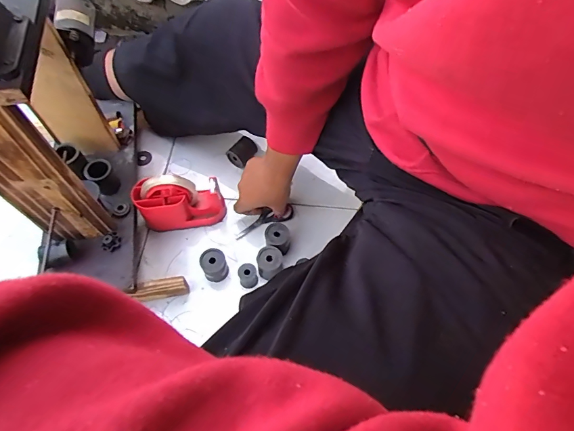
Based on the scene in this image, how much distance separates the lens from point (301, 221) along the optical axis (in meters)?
0.749

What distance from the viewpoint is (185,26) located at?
26.87 inches

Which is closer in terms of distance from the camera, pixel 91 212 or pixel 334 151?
pixel 334 151

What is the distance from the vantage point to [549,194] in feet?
0.841

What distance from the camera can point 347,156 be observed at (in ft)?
1.549

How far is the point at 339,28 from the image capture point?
39.1cm

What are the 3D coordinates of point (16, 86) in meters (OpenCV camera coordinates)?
(-0.257, -0.122, 0.375)

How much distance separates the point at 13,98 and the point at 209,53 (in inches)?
14.38

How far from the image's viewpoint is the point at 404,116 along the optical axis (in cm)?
30.8

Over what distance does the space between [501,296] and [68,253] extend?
0.580 meters

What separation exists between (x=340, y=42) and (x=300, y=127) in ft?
0.411

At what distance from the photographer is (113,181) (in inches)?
26.65

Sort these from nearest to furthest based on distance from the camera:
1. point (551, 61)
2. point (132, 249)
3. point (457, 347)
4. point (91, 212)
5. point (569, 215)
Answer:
1. point (551, 61)
2. point (457, 347)
3. point (569, 215)
4. point (91, 212)
5. point (132, 249)

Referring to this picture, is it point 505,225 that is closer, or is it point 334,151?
point 505,225

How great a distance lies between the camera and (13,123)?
409 millimetres

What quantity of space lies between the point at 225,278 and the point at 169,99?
35.3cm

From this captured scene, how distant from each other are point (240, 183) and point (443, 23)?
0.507 m

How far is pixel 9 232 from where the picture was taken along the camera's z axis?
89.3cm

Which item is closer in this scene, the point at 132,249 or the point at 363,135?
the point at 363,135

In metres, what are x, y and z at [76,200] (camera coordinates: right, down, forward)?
(-0.292, -0.020, 0.548)

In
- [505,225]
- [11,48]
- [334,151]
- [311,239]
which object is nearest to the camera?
[505,225]

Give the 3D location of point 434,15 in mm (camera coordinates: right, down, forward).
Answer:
(74, -99, 197)

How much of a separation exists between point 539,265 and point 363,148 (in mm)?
219
